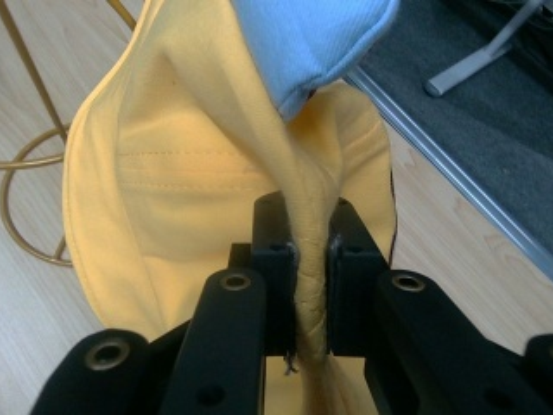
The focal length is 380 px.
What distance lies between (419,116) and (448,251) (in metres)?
1.045

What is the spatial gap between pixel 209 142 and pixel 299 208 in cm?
5.4

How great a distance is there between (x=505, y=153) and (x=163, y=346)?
1.551 m

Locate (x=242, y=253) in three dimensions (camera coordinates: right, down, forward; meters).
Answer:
(-0.008, 0.011, 0.088)

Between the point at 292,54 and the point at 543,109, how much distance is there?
1.777 m

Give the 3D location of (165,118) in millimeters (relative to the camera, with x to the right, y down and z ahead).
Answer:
(-41, -33, 136)

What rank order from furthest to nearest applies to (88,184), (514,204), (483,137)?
(483,137), (514,204), (88,184)

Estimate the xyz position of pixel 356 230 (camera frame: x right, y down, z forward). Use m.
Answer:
(0.018, 0.005, 0.087)

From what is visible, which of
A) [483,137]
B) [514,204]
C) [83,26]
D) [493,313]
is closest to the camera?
[493,313]

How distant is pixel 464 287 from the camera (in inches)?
15.88

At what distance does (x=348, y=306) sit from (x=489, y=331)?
1.256 feet

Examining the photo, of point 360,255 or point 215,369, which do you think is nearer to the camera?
point 215,369

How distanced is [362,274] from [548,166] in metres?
1.611

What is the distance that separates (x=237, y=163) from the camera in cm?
12.4

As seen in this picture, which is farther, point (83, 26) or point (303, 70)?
point (83, 26)

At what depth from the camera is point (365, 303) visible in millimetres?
80

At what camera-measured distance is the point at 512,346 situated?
387 mm

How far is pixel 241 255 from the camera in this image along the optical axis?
0.289 feet

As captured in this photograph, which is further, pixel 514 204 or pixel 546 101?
pixel 546 101

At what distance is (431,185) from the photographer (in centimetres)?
45.1

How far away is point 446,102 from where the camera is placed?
4.595 feet

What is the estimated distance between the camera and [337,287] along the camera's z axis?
80 mm

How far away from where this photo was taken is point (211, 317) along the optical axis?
0.204 feet
